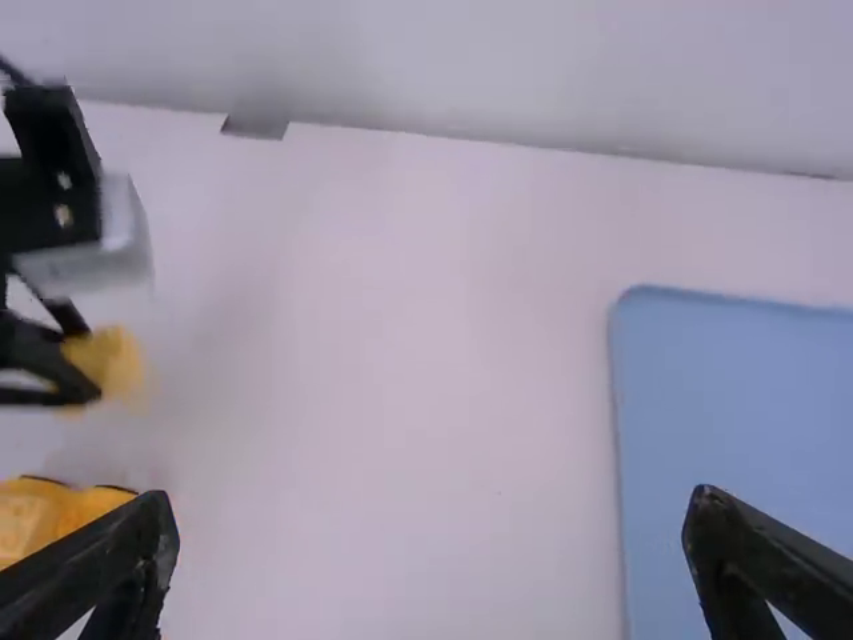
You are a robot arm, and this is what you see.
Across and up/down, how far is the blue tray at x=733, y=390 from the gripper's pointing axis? 8.9 inches to the right, 5.5 inches down
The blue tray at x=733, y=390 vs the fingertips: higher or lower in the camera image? higher
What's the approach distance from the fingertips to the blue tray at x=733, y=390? 10.2 inches
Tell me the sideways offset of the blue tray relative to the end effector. 8.9 inches to the right
